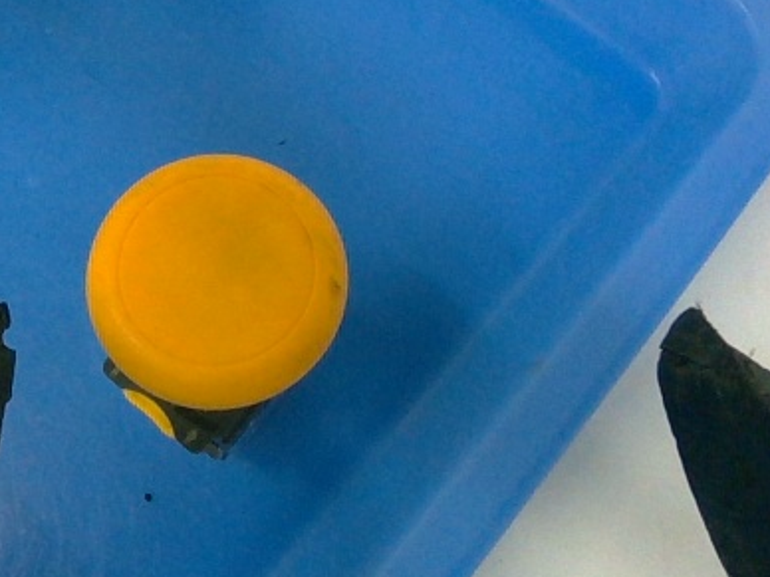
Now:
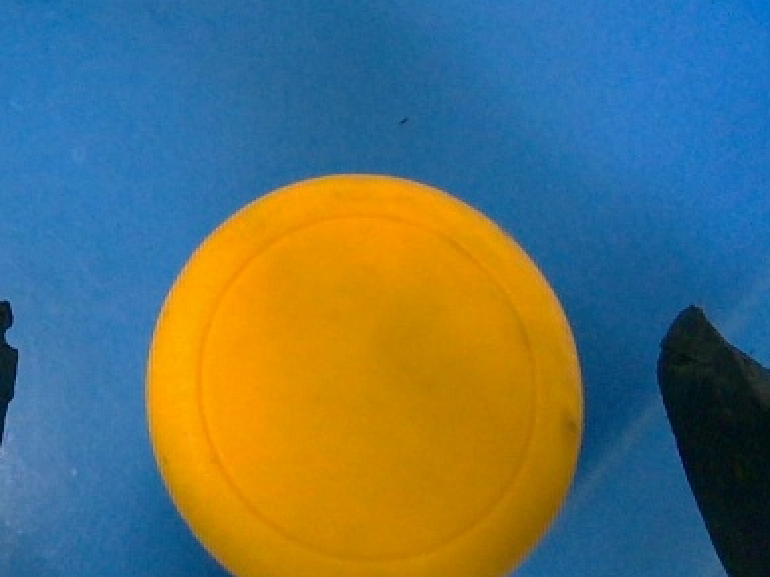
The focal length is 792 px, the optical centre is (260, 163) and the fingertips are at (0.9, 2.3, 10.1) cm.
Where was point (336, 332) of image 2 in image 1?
[198, 242]
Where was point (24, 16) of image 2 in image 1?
out of view
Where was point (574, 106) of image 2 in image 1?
[408, 123]
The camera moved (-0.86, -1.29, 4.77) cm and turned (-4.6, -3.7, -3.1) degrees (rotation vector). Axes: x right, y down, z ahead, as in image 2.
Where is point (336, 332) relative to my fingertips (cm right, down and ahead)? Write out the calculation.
In image 1: (198, 242)
Lens distortion: small
Without the rotation = (198, 242) rotated by (4.6, 3.7, 3.1) degrees = (247, 176)
Parallax in y = 176 - 332 = -156 px
Pixels from centre = 176 - 163 = 13 px
Depth = (focal length * move down - pixels from centre * move ahead) / parallax = (792 * (-1.29) - 13 * 4.77) / (-156) = (-1021.68 - 62.01) / (-156) = -1083.69 / (-156) = 6.9 cm
Right of the camera = (x - centre x) * depth / focal length = (336 - 260) * 6.9 / 792 = 0.7 cm
Down from the camera = (y - centre y) * depth / focal length = (332 - 163) * 6.9 / 792 = 1.5 cm
Offset = (right, down, depth) - fingertips = (0.7, 1.5, 6.9) - (0.9, 2.3, 10.1) = (-0.2, -0.8, -3.2) cm
Between the fingers? no
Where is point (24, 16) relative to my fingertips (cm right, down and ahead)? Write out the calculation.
In image 1: out of view, so can't triangulate
Estimated depth: about 16.8 cm
Right of the camera = (x - centre x) * depth / focal length = (24 - 260) * 16.8 / 792 = -5.0 cm
Down from the camera = (y - centre y) * depth / focal length = (16 - 163) * 16.8 / 792 = -3.1 cm
Offset = (right, down, depth) - fingertips = (-5.0, -3.1, 16.8) - (0.9, 2.3, 10.1) = (-5.9, -5.4, 6.7) cm
Between the fingers? no
